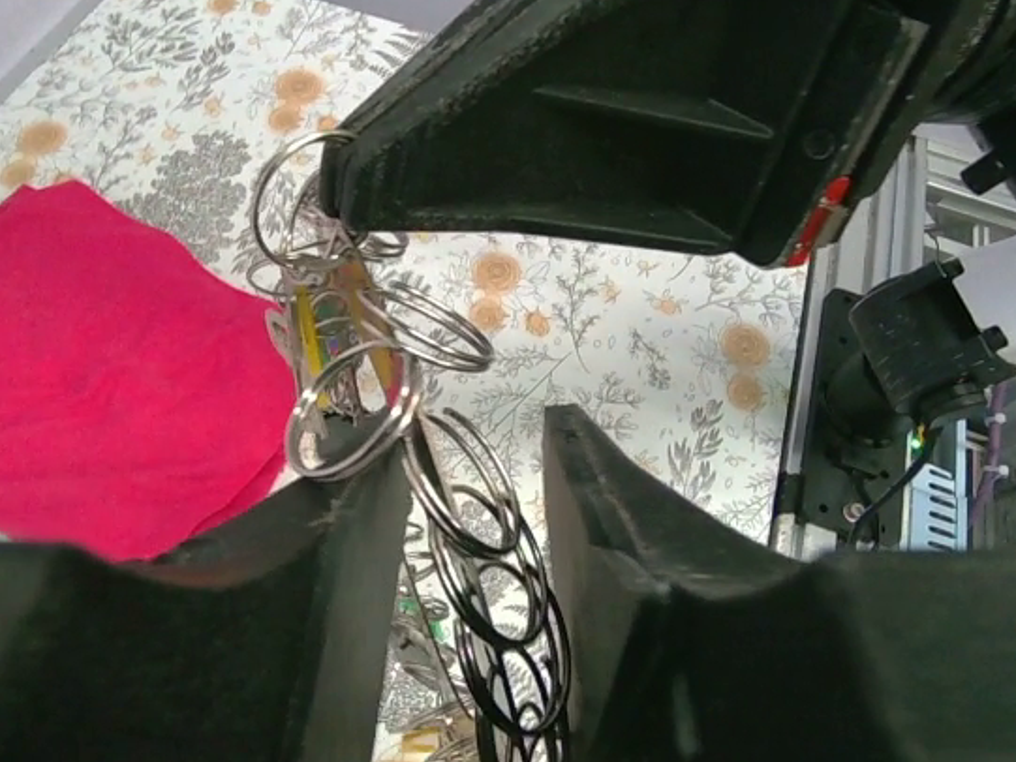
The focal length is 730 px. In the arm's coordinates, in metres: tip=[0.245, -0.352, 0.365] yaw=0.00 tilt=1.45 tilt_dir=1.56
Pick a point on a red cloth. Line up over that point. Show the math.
Red cloth: at (89, 391)
Spot straight below the gripper: (433, 665)
Gap right in the image ≈ -0.240 m
Gap up in the image ≈ 0.165 m
Image right, in the arm's axes = (cos(yaw), sin(yaw)) = (cos(0.00), sin(0.00)) = (1.000, 0.000)
Image up, in the arm's axes = (-sin(yaw), cos(yaw)) = (0.000, 1.000)
Move = gap right * image right + gap up * image up = -0.240 * (1.000, 0.000) + 0.165 * (0.000, 1.000) = (-0.240, 0.165) m
New position = tip + move = (0.245, -0.352) + (-0.240, 0.165) = (0.005, -0.187) m
Distance to move = sqrt((-0.240)^2 + 0.165^2) = 0.291 m
Lined up before moving (within 0.02 m)? 0.291 >= 0.02, so no
